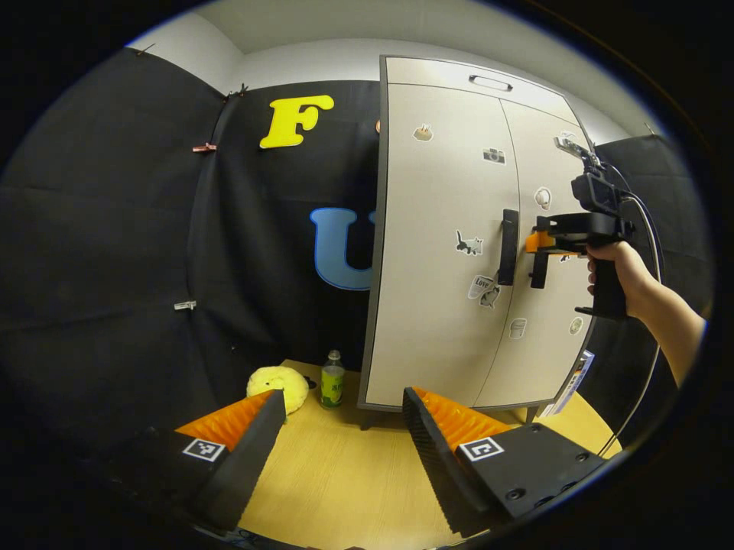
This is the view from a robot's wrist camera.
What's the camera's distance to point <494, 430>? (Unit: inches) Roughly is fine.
~3 inches

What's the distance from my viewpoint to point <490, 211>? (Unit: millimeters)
~397 millimeters

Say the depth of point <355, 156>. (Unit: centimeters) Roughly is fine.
~76 centimeters

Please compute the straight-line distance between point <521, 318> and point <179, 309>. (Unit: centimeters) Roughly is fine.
~106 centimeters

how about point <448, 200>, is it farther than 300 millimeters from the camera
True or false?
True

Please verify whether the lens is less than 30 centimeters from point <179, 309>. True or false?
False

